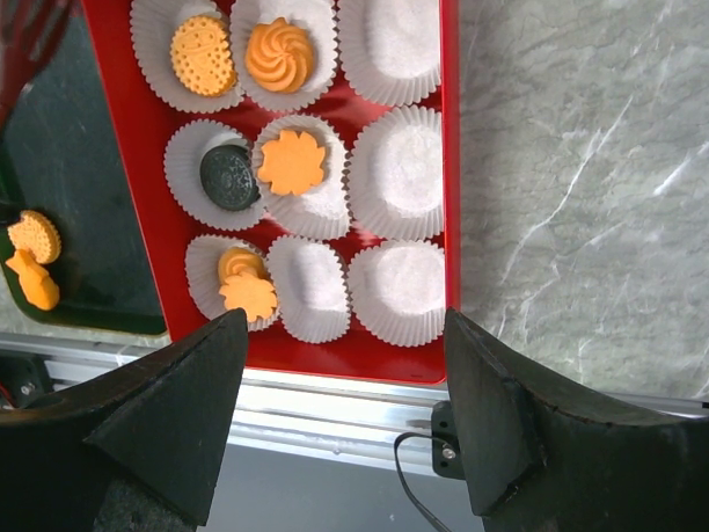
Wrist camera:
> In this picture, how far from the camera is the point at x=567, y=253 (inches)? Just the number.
11.3
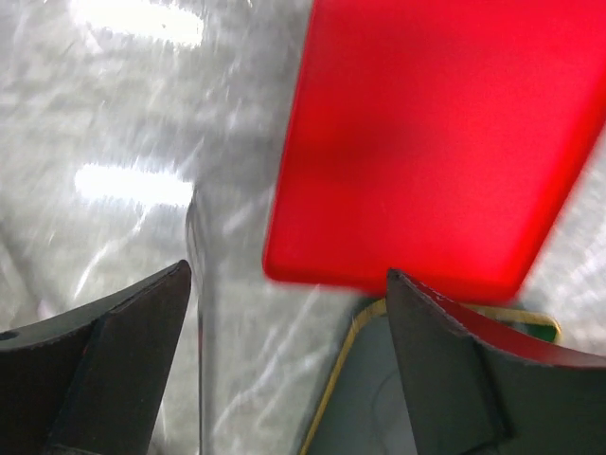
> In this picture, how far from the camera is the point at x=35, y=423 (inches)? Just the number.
2.6
